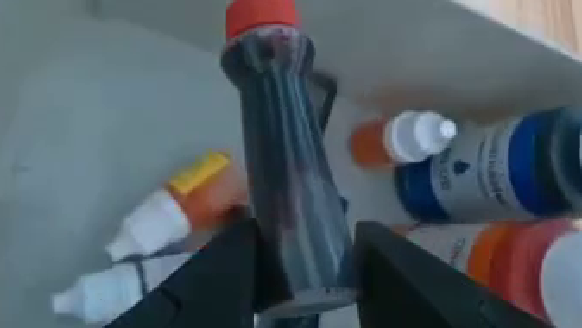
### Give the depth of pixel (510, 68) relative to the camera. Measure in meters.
0.178

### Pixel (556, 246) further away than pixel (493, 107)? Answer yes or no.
no

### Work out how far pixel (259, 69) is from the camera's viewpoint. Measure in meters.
0.107

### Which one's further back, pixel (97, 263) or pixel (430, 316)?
pixel (97, 263)

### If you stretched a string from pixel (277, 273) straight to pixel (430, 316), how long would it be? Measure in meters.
0.030

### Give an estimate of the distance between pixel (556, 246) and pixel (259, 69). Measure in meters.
0.093

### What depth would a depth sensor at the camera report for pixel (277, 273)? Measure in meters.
0.093

